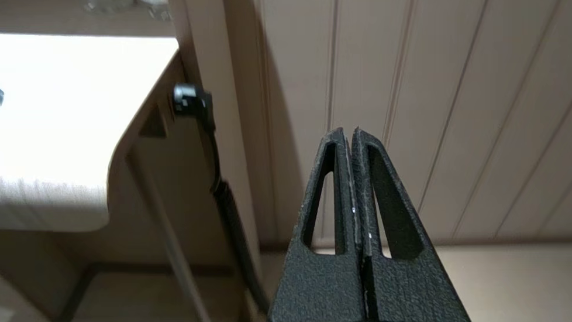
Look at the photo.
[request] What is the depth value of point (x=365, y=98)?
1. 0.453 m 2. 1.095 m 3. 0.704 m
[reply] 3
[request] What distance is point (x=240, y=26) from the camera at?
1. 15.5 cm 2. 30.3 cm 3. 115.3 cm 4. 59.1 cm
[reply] 4
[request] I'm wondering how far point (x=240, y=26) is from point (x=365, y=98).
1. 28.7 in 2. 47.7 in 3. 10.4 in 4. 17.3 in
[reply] 3
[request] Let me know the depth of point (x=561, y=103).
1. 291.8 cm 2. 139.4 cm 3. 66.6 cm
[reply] 3
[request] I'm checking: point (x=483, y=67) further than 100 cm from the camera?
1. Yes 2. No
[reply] 2
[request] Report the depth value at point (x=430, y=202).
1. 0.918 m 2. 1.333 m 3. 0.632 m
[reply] 1
